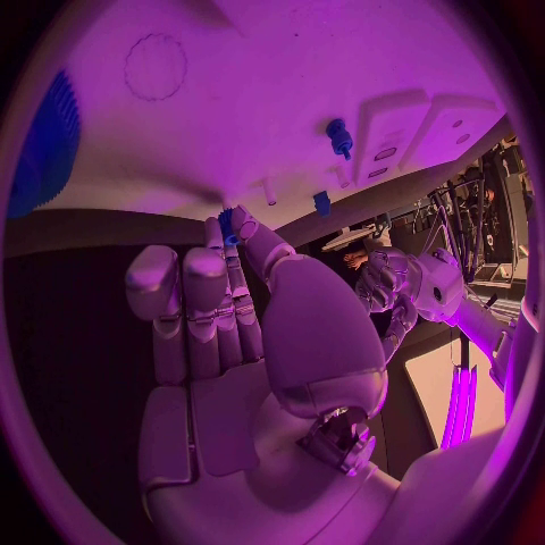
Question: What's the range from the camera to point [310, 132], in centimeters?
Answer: 8.2 centimeters.

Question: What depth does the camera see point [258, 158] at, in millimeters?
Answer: 95 millimeters.

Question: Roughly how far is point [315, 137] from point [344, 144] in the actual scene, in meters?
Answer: 0.021 meters.

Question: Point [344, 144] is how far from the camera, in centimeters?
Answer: 7.7 centimeters.

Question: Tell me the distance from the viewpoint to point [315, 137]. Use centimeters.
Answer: 8.8 centimeters.

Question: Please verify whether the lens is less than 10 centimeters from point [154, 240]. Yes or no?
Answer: No.

